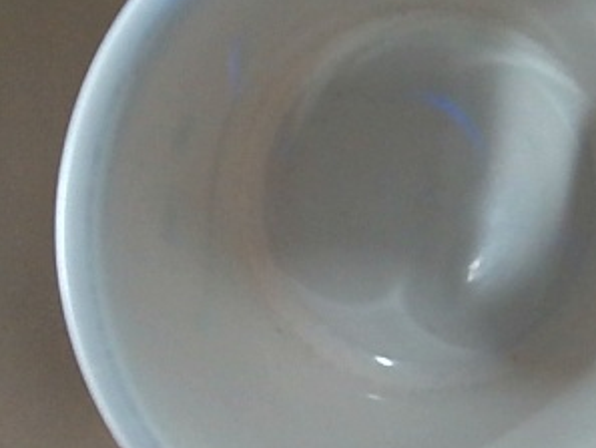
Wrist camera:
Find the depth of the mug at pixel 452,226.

175 millimeters

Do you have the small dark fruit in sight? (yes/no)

no

